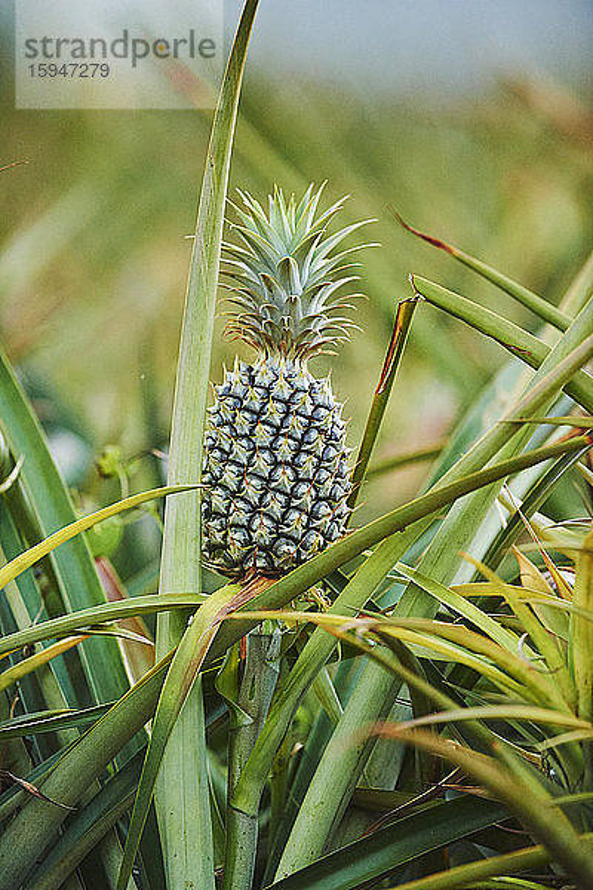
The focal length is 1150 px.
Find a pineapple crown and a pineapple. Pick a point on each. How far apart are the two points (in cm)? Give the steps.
Pineapple crown: pixel (288, 276), depth ≈ 88.0 cm
Pineapple: pixel (279, 393), depth ≈ 85.8 cm
Offset in the image plane ≈ 9.1 cm
Depth offset = 88.0 − 85.8 = 2.2 cm
Straight-line distance = √(offset in the image plane² + depth offset²) = √(9.1² + 2.2²) = 9.4 cm
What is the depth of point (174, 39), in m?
1.32
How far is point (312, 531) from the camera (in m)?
0.86
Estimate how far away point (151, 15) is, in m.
1.31
